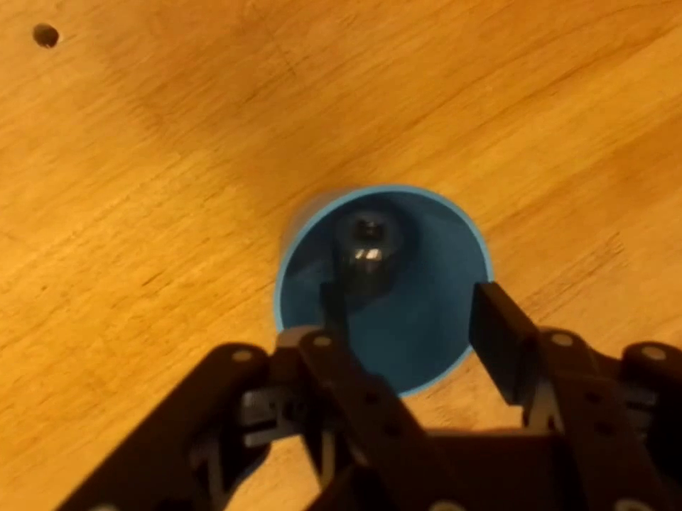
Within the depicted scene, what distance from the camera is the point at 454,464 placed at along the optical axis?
8.3 centimetres

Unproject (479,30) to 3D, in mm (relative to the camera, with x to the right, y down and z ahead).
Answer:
(63, -103, 241)

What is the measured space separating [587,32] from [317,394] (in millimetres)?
231

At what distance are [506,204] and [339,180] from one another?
0.285 ft

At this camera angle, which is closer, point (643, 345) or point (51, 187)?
point (643, 345)

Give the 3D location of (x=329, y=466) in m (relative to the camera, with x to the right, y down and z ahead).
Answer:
(-0.002, 0.043, 0.105)

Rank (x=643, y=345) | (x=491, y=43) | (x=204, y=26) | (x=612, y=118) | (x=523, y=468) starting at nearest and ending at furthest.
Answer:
(x=523, y=468) < (x=643, y=345) < (x=204, y=26) < (x=491, y=43) < (x=612, y=118)

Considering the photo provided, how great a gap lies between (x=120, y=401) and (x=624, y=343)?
0.899 ft

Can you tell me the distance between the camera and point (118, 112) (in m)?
0.221

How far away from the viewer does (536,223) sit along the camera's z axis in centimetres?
27.1

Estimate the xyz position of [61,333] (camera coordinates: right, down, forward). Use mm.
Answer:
(-131, 37, 239)

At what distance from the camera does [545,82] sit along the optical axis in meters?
0.253

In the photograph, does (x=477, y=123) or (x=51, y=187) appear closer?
(x=51, y=187)

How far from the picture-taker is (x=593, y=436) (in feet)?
0.287

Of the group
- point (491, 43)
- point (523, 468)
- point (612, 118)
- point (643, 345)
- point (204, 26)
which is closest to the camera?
point (523, 468)

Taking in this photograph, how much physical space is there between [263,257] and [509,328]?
13.6cm

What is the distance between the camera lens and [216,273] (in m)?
0.246

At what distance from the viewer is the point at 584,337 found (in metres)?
0.294

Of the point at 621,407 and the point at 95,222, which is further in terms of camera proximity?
the point at 95,222

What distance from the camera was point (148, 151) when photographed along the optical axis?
0.745 ft

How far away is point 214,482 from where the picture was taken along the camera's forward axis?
0.314 ft

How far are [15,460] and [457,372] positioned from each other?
0.750 feet
